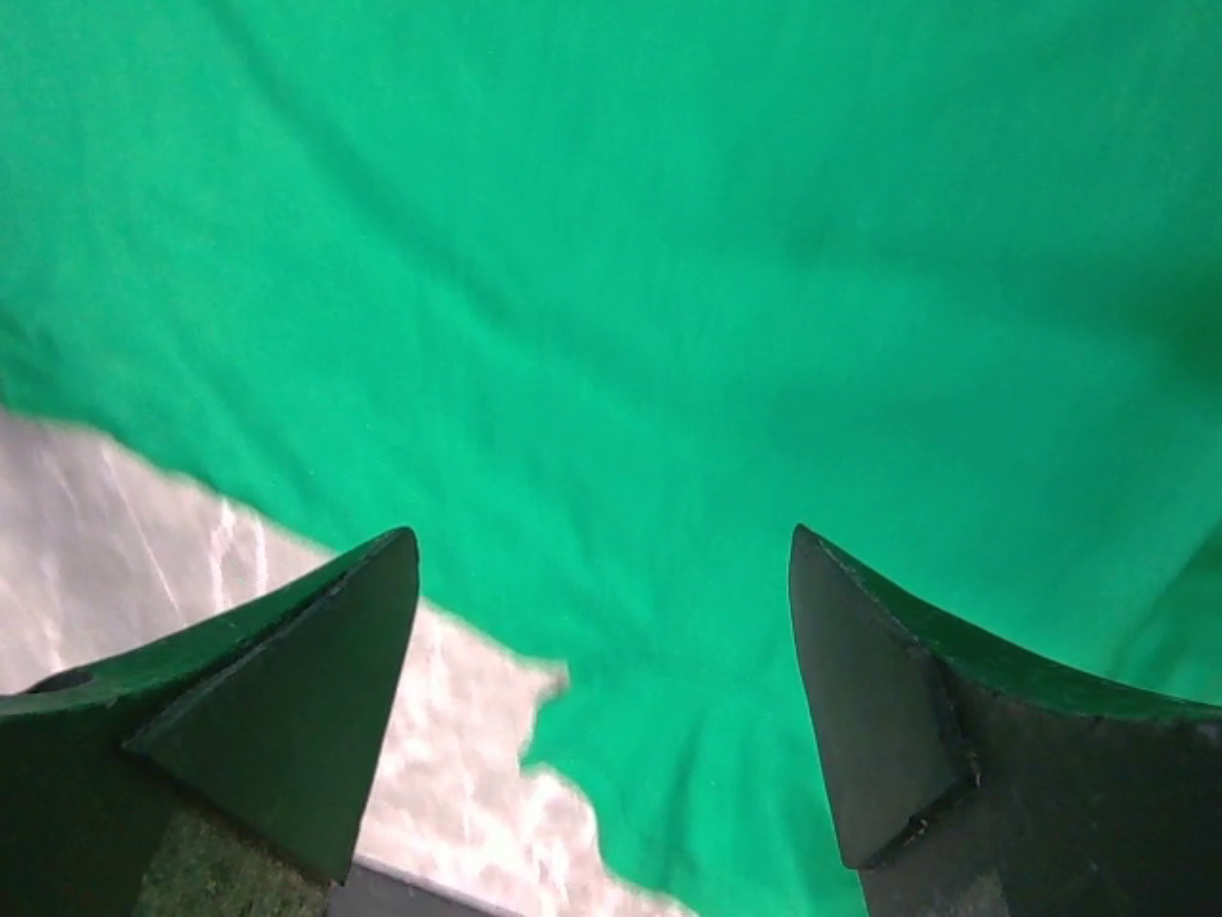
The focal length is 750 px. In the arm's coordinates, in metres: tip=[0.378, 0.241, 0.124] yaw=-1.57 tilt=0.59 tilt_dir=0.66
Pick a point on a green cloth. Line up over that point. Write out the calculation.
Green cloth: pixel (596, 291)
Where the gripper would land: (734, 394)
Gap right in the picture ≈ -0.047 m
Gap up in the picture ≈ 0.028 m
Picture right, in the arm's axes = (cos(yaw), sin(yaw)) = (cos(-1.57), sin(-1.57)) = (0.001, -1.000)
Picture up, in the arm's axes = (-sin(yaw), cos(yaw)) = (1.000, 0.001)
Move = gap right * picture right + gap up * picture up = -0.047 * (0.001, -1.000) + 0.028 * (1.000, 0.001) = (0.028, 0.047) m
Target = tip + move = (0.378, 0.241) + (0.028, 0.047) = (0.406, 0.288) m
Length of the move = sqrt(0.028^2 + 0.047^2) = 0.055 m
Lined up before the move (within 0.02 m)? 0.055 >= 0.02, so no
